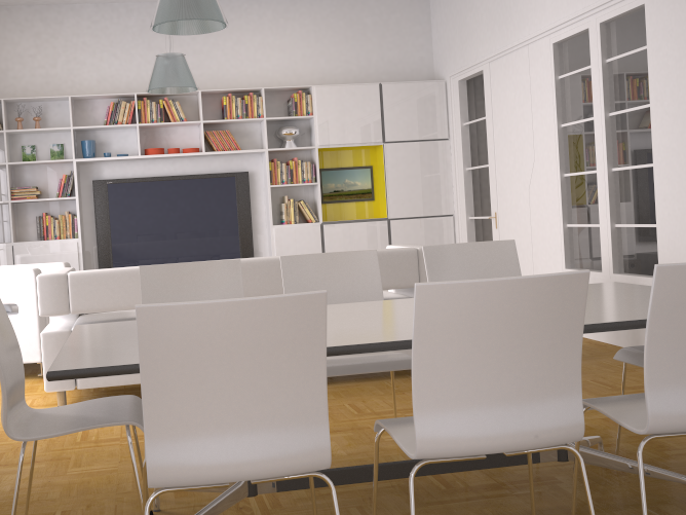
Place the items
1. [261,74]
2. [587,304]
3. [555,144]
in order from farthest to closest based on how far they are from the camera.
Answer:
[261,74], [555,144], [587,304]

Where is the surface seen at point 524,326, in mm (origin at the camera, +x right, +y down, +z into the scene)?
(468, 178, 2403)

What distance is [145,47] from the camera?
31.6 feet

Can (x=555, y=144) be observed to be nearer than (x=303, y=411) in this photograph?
No

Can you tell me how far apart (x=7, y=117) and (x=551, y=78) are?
214 inches

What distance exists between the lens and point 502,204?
28.7 ft

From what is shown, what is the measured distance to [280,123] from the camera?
9917 mm

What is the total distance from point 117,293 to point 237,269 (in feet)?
5.34

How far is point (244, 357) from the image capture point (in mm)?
2246

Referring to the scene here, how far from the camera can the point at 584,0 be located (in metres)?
6.96

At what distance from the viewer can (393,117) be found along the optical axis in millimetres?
9886

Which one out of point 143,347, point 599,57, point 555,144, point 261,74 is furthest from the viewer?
point 261,74

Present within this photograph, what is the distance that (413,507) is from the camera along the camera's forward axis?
2.45 meters

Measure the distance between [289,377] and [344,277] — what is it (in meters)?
2.07

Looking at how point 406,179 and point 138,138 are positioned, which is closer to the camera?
point 138,138

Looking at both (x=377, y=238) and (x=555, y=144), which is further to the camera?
(x=377, y=238)

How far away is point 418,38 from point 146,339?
28.4 feet

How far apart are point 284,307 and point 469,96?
314 inches

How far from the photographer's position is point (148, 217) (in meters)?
9.55

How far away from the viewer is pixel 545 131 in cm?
776

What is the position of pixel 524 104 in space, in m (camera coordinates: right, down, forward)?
(1.59, -1.35, 8.13)

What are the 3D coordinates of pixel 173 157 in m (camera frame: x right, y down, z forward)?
(-1.81, -1.06, 9.57)

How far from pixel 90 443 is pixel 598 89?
14.6ft
